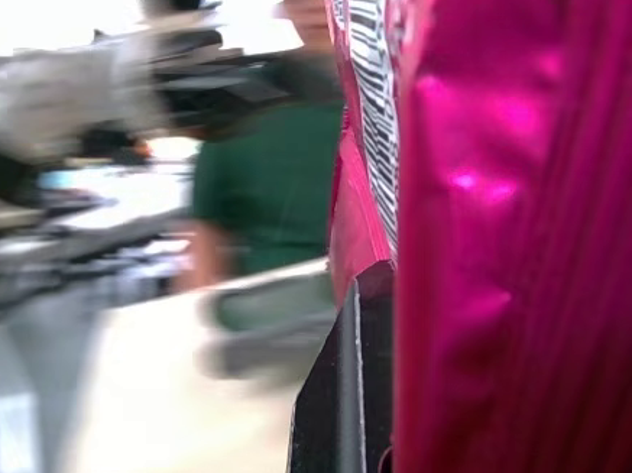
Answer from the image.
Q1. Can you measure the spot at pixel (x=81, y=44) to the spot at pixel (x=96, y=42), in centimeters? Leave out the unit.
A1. 0.8

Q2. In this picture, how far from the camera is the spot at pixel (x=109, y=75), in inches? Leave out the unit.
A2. 12.3

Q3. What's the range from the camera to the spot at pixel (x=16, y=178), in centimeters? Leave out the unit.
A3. 32.7

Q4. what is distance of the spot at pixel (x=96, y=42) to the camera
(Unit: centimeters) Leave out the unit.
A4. 31.2

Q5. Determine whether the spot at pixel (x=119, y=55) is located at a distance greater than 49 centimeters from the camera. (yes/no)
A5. no

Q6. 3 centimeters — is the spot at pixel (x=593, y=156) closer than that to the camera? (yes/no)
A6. no

